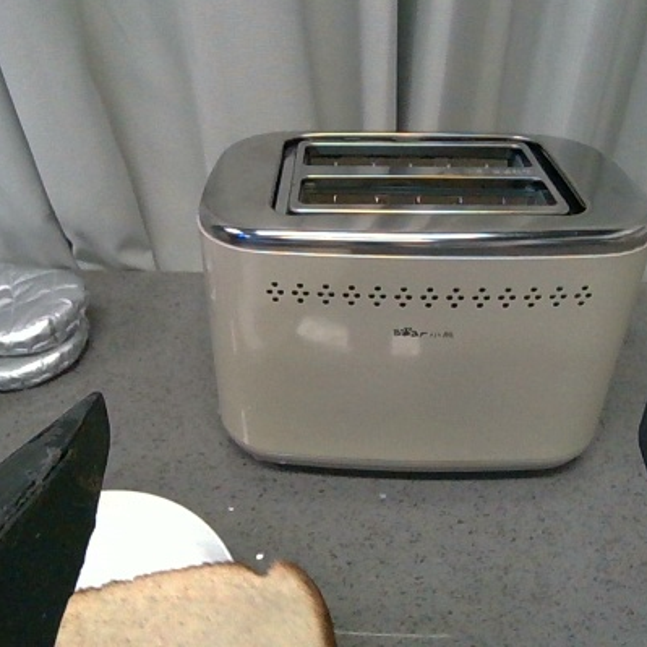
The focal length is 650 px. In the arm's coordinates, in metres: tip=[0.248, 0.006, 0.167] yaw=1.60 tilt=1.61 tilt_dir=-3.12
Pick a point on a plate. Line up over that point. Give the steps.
Plate: at (143, 534)
Going straight down, the gripper lands: below the picture
Error right in the picture ≈ -0.109 m
Error up in the picture ≈ 0.175 m
Picture right, in the arm's axes = (cos(yaw), sin(yaw)) = (cos(1.60), sin(1.60)) = (-0.029, 1.000)
Picture up, in the arm's axes = (-sin(yaw), cos(yaw)) = (-1.000, -0.029)
Move = error right × picture right + error up × picture up = -0.109 × (-0.029, 1.000) + 0.175 × (-1.000, -0.029) = (-0.172, -0.114) m
Target = tip + move = (0.248, 0.006) + (-0.172, -0.114) = (0.076, -0.108) m
Distance to move = √((-0.172)² + (-0.114)²) = 0.206 m
Lined up before moving (within 0.02 m)? 0.206 ≥ 0.02, so no
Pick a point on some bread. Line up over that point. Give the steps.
Bread: at (219, 605)
Going straight down, the gripper lands: below the picture
Error right in the picture ≈ -0.058 m
Error up in the picture ≈ 0.120 m
Picture right, in the arm's axes = (cos(yaw), sin(yaw)) = (cos(1.60), sin(1.60)) = (-0.029, 1.000)
Picture up, in the arm's axes = (-sin(yaw), cos(yaw)) = (-1.000, -0.029)
Move = error right × picture right + error up × picture up = -0.058 × (-0.029, 1.000) + 0.120 × (-1.000, -0.029) = (-0.118, -0.061) m
Target = tip + move = (0.248, 0.006) + (-0.118, -0.061) = (0.130, -0.055) m
Distance to move = √((-0.118)² + (-0.061)²) = 0.133 m
Lined up before moving (within 0.02 m)? 0.133 ≥ 0.02, so no
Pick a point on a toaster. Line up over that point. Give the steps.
Toaster: at (422, 294)
Going straight down, the gripper lands: below the picture
Error right in the picture ≈ 0.048 m
Error up in the picture ≈ 0.210 m
Picture right, in the arm's axes = (cos(yaw), sin(yaw)) = (cos(1.60), sin(1.60)) = (-0.029, 1.000)
Picture up, in the arm's axes = (-sin(yaw), cos(yaw)) = (-1.000, -0.029)
Move = error right × picture right + error up × picture up = 0.048 × (-0.029, 1.000) + 0.210 × (-1.000, -0.029) = (-0.211, 0.042) m
Target = tip + move = (0.248, 0.006) + (-0.211, 0.042) = (0.037, 0.048) m
Distance to move = √((-0.211)² + 0.042²) = 0.215 m
Lined up before moving (within 0.02 m)? 0.215 ≥ 0.02, so no
